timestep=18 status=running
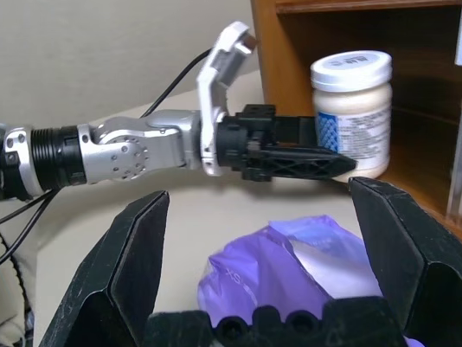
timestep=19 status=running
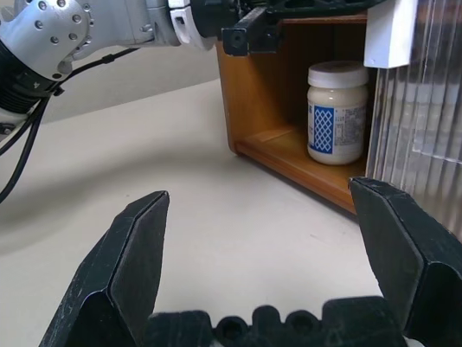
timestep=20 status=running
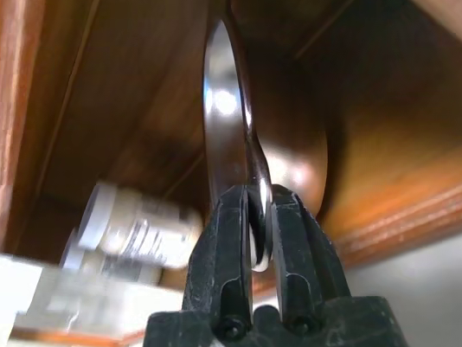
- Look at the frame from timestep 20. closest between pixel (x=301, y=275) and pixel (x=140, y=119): pixel (x=301, y=275)
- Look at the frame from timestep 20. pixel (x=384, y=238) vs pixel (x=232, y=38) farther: pixel (x=384, y=238)
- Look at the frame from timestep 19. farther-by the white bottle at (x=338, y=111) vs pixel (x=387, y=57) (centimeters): 9.1
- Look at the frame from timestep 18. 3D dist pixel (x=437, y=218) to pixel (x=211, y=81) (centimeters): 18.2
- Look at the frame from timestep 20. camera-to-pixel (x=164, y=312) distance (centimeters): 6.5
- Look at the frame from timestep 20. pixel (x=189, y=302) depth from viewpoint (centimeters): 7.2
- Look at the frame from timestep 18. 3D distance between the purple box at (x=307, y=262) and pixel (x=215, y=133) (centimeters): 15.4
